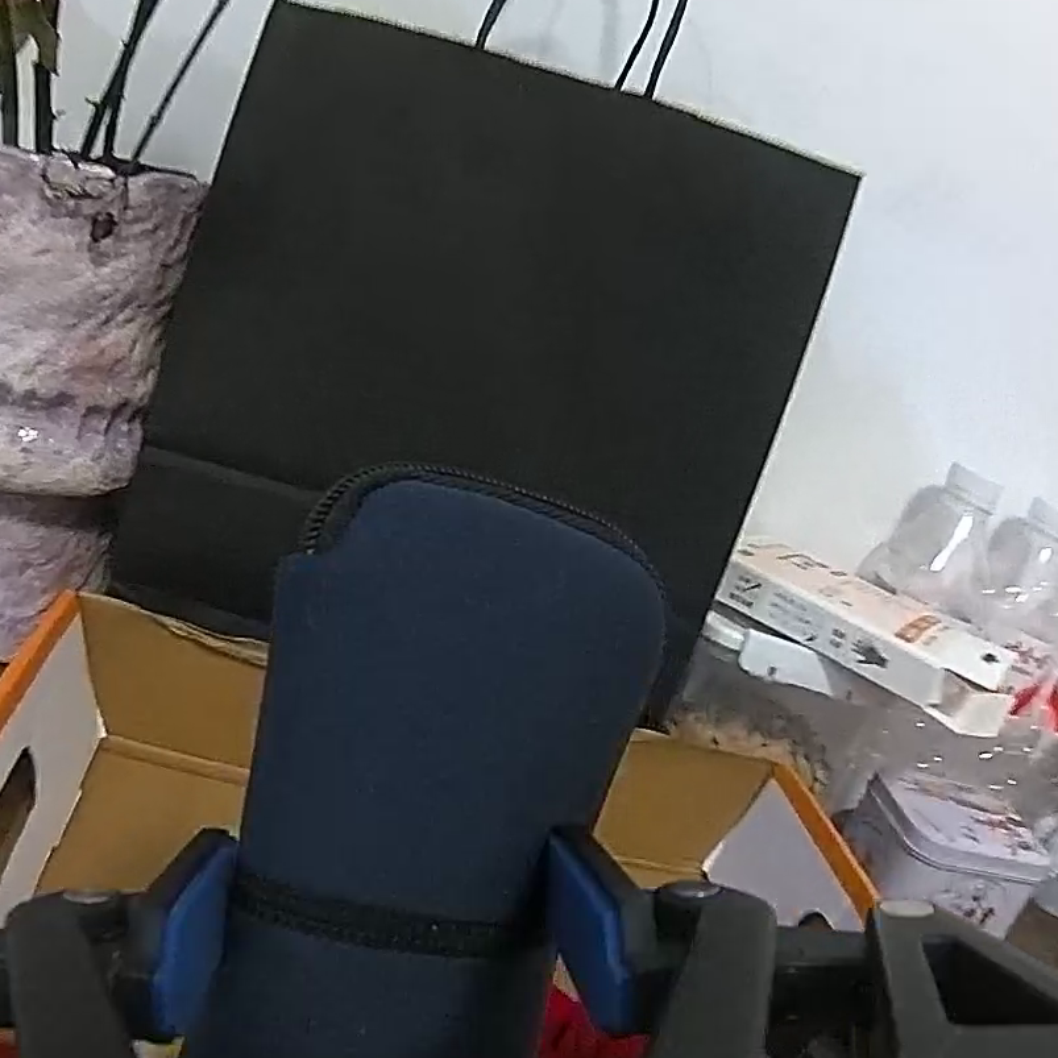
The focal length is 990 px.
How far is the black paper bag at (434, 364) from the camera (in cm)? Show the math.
Physical span ≈ 25.3 cm
Endpoints: (181, 288), (762, 463)
Span in pixels = √((762 - 181)² + (463 - 288)²) = 607 px
Distance from the camera = focal length · physical span / span in pixels = 990 · 25.3 / 607 = 41.3 cm
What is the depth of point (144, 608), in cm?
44.0
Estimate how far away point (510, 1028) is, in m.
0.14
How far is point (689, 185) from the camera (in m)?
0.35
